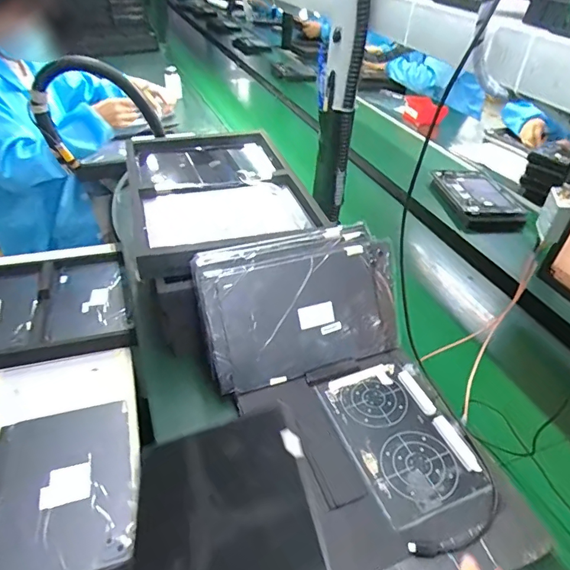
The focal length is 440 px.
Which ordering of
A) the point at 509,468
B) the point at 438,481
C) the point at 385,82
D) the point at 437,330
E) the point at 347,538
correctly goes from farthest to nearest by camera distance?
the point at 385,82 > the point at 437,330 > the point at 509,468 > the point at 438,481 > the point at 347,538

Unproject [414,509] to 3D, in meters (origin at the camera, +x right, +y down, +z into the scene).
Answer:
(0.143, 0.250, 0.478)

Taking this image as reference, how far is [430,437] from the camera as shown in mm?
547

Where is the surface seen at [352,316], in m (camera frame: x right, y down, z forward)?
(0.098, 0.045, 0.633)

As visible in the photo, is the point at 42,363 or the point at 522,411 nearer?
the point at 522,411

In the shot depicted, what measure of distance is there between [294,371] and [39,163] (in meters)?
0.766

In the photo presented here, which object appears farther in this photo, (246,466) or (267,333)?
(267,333)

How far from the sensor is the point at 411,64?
1.828 m

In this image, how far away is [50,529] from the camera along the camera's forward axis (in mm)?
554

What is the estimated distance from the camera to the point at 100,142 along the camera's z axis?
1.098m

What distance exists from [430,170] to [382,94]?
2.840ft

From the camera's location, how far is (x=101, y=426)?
26.60 inches

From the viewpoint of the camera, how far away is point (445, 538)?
1.493ft

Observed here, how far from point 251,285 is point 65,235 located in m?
0.906

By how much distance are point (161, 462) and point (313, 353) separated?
24.9cm

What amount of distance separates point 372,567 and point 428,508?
9.1 cm

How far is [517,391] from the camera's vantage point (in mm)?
672

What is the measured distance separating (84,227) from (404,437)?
110.8 centimetres

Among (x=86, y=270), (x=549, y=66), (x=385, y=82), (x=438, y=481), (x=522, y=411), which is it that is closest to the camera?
(x=549, y=66)

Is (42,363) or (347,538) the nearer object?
(347,538)

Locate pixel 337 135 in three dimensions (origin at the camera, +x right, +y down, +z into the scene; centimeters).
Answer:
(8.4, -23.8, 70.8)

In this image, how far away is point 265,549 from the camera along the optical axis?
0.356 meters

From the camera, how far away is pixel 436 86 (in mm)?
1853
